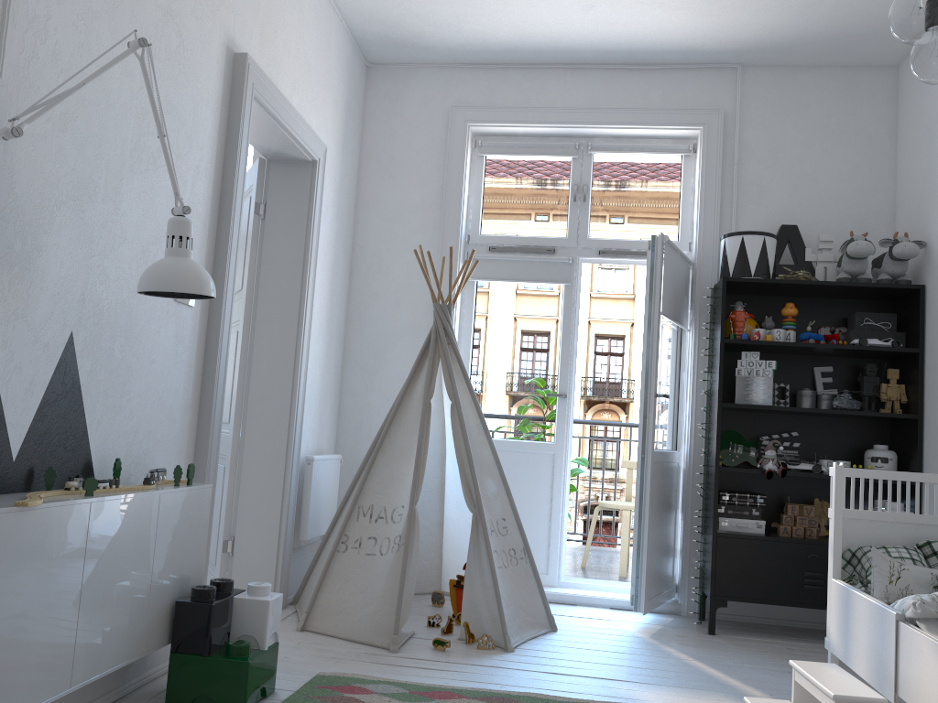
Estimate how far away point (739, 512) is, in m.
3.927
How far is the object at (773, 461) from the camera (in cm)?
377.9
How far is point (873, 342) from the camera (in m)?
3.819
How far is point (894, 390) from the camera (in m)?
3.845
